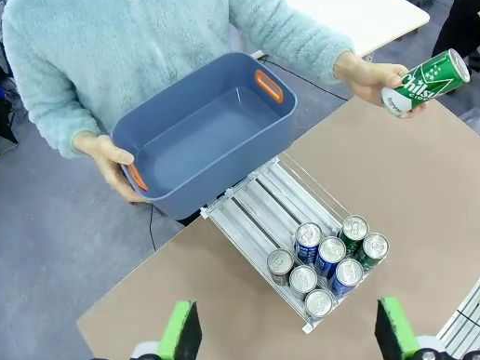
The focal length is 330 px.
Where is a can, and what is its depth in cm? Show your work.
Position in the image: (309, 234)
Endpoints: (295, 243), (319, 243)
Apparent size = 319 - 295 = 24 px
Real size ≈ 4.6 cm
Distance = focal length × real size / apparent size = 330 × 4.6 / 24 = 63.2 cm
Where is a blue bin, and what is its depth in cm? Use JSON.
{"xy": [220, 123], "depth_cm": 64.8}
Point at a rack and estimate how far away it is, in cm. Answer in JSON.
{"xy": [260, 214], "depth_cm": 79.5}
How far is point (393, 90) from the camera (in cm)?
49.0
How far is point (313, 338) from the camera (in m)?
0.681
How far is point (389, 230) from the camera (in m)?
0.783
